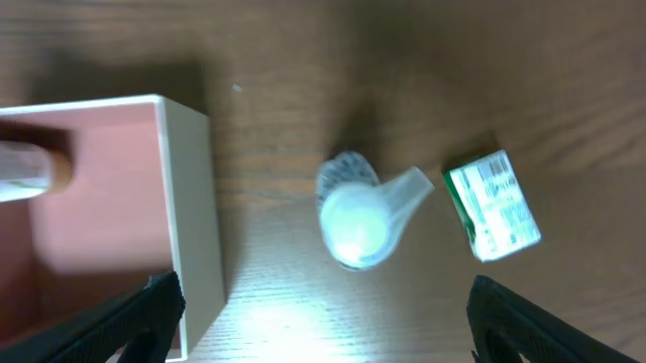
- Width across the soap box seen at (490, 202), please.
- 5.7 centimeters.
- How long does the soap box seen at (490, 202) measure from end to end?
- 8.6 centimeters.
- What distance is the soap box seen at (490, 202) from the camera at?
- 28.5 centimeters.
